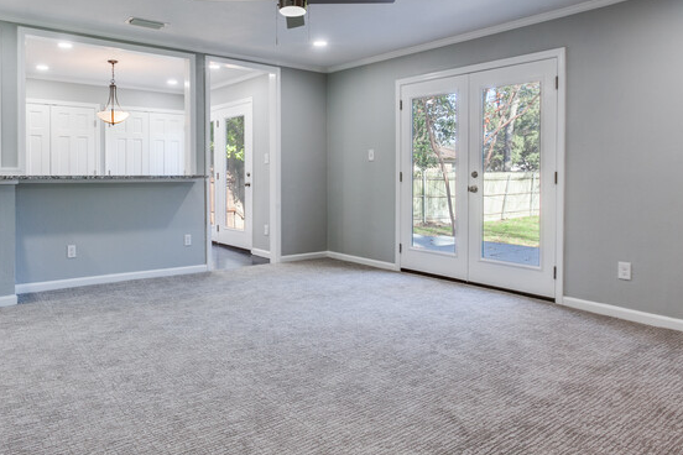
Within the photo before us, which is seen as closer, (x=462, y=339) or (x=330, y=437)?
(x=330, y=437)

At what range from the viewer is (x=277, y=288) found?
14.9 ft

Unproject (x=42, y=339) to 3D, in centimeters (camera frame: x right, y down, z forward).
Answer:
(-190, 71, 298)

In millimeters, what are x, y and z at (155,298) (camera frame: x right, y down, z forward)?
(-1587, 594, 4054)

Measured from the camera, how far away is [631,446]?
2137 mm

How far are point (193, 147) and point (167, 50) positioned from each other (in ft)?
3.44

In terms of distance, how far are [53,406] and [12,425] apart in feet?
0.65

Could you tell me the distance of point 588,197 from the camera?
4.09m

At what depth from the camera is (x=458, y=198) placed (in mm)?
4901

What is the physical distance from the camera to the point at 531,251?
4486 mm

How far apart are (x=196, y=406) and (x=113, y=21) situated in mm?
3396

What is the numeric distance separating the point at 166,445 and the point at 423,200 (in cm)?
380

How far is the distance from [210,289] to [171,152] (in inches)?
159

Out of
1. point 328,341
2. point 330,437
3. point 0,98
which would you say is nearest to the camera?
point 330,437

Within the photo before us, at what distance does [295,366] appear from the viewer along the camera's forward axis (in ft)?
9.03

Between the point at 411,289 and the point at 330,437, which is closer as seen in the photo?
the point at 330,437

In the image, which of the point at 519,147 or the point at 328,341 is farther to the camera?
the point at 519,147

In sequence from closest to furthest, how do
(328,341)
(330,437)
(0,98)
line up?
(330,437), (328,341), (0,98)

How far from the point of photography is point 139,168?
728 centimetres

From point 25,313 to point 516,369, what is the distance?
11.0 ft

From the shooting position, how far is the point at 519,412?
2.36 metres

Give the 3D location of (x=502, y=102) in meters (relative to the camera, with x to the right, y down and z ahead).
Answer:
(1.42, -1.14, 4.49)

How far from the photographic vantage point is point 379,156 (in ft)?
18.4
